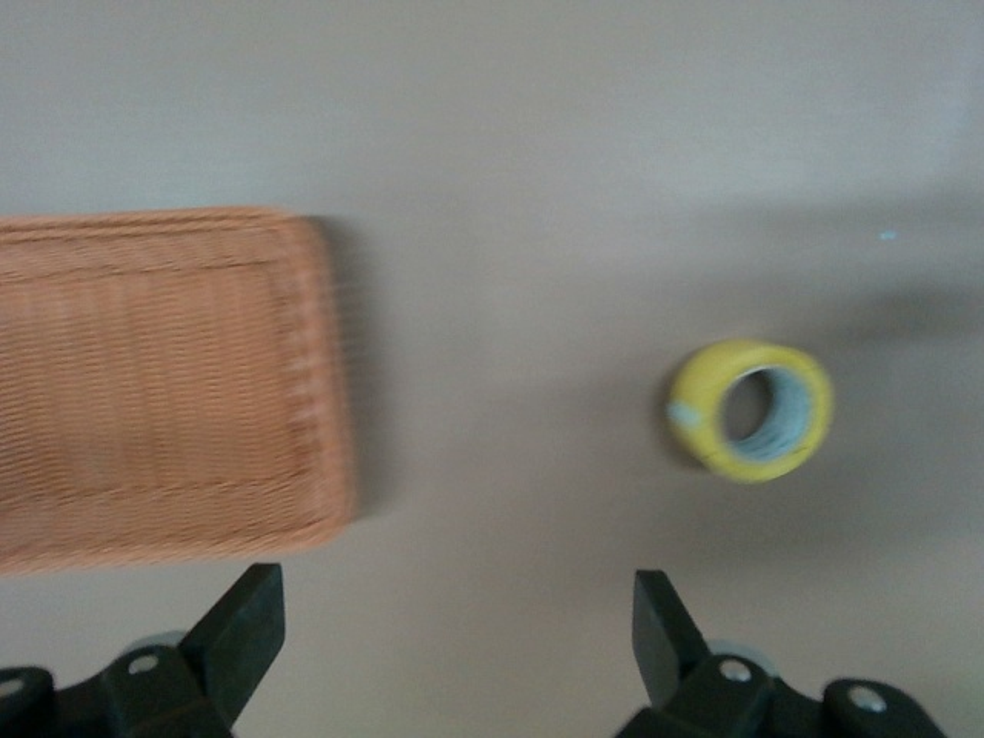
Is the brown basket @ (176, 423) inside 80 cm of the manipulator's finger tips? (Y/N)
Y.

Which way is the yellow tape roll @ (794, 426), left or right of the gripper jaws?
Right.

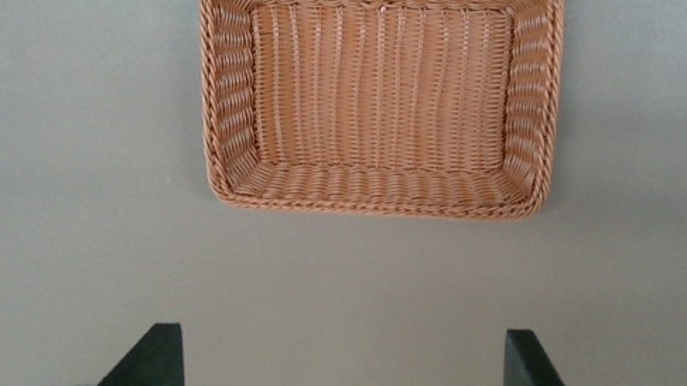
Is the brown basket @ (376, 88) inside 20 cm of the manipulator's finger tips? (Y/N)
N.

